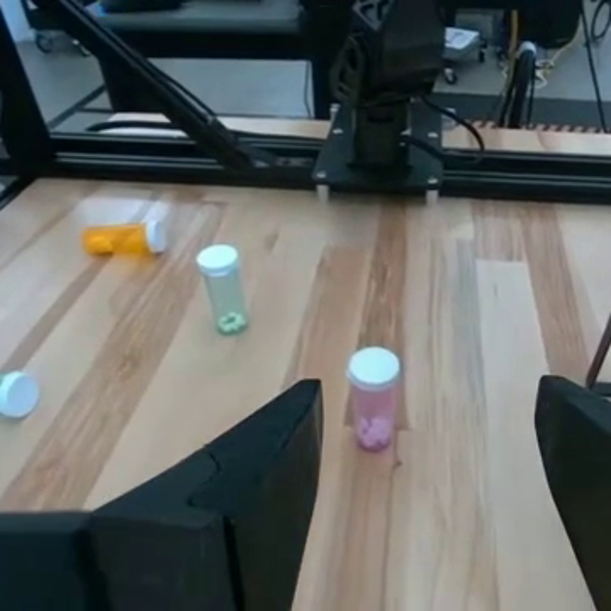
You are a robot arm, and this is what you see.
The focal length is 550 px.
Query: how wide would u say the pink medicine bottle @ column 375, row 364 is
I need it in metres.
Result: Around 0.026 m.
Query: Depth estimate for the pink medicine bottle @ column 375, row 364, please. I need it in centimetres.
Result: Around 28.8 cm.
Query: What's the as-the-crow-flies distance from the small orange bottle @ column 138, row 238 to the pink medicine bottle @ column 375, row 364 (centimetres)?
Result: Around 27.9 cm.
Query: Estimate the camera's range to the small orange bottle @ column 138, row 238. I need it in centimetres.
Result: Around 45.9 cm.
